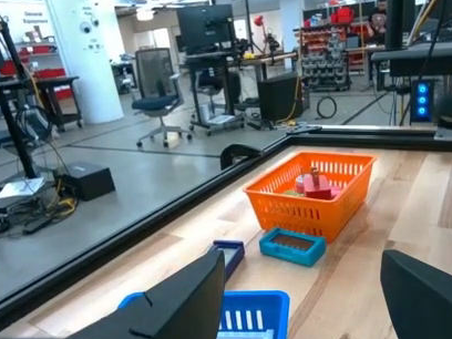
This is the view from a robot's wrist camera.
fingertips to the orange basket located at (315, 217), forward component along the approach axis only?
To be level with the orange basket located at (315, 217), the gripper must still advance 25.5 centimeters.
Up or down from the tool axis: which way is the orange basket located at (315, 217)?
In gripper coordinates, the vertical direction toward the orange basket located at (315, 217) is down.
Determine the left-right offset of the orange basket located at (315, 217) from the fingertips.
Centering the tool tip on the orange basket located at (315, 217) calls for a sideways translation of 3.4 centimeters right.
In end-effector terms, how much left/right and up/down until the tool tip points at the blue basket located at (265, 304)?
The planar move that aligns the end effector with the blue basket located at (265, 304) is 1.5 centimeters left and 8.9 centimeters down.
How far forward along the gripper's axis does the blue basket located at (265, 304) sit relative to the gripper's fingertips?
Depth-wise, along the approach, the blue basket located at (265, 304) lies in front of the fingers by 10.2 centimeters.
